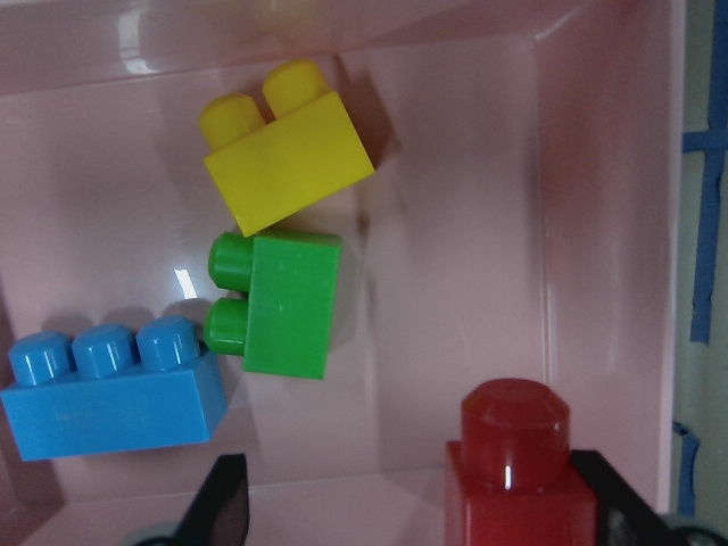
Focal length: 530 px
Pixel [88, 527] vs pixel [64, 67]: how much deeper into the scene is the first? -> 7.0 centimeters
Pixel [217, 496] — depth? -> 12.2 centimeters
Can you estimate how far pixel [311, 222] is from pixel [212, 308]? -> 6.1 centimeters
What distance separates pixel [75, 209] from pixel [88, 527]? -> 16.8 centimeters
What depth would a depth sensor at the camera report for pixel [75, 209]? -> 25.1 centimeters
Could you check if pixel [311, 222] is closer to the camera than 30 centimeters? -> yes
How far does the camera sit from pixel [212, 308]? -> 24.2 centimeters
